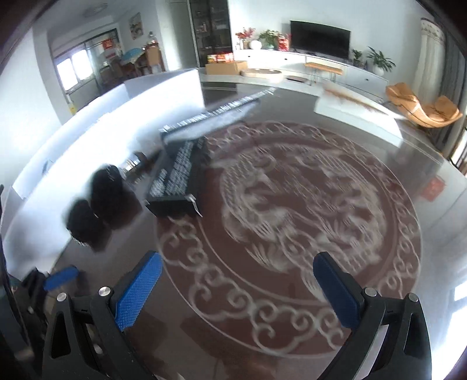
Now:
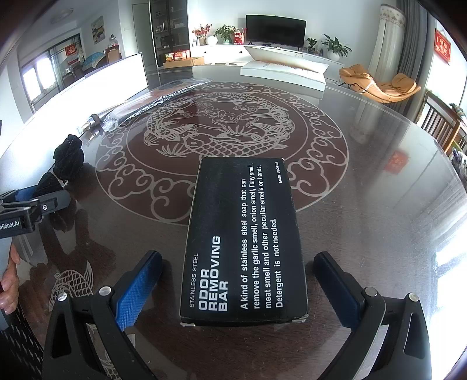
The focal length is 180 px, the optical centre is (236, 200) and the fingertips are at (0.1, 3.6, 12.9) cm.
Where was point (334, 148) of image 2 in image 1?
[413, 253]
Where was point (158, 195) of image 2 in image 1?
[259, 321]
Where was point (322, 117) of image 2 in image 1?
[405, 201]
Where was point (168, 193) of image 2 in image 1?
[273, 323]
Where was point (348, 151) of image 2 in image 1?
[421, 253]
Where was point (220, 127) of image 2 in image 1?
[317, 221]
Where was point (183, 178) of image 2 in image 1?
[286, 304]
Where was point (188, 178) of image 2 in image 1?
[292, 305]
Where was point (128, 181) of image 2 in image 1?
[218, 296]
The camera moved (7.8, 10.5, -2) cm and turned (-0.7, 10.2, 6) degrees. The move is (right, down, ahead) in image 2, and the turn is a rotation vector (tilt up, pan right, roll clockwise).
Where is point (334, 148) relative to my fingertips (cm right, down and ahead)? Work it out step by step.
Same point in image 1: (413, 253)
Lens distortion: too large to triangulate
Depth by eye: about 19.1 cm
Right of the camera: about 12.0 cm
Down from the camera: about -6.3 cm
From the fingertips = (right, down, depth) - fingertips = (12.0, -6.3, 19.1) - (0.1, 3.6, 12.9) = (11.9, -9.9, 6.2) cm
Is that point where the fingertips would close? no
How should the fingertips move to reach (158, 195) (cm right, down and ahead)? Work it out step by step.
Same point in image 1: (259, 321)
Lens distortion: too large to triangulate
Depth by eye: about 14.9 cm
Right of the camera: about -7.0 cm
Down from the camera: about -0.5 cm
From the fingertips = (right, down, depth) - fingertips = (-7.0, -0.5, 14.9) - (0.1, 3.6, 12.9) = (-7.1, -4.1, 2.0) cm
Is that point where the fingertips would close? no
